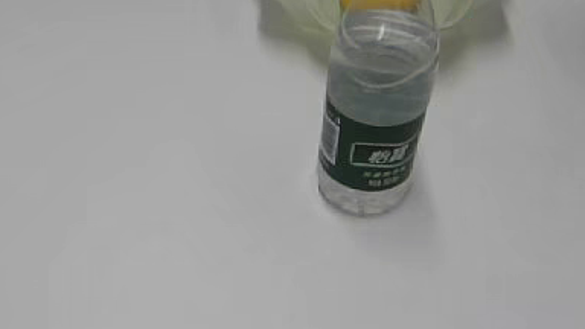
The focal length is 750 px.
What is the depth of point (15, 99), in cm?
51.8
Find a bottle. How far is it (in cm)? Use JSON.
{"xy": [384, 49], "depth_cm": 36.7}
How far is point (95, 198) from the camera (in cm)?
45.8
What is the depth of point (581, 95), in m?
0.54
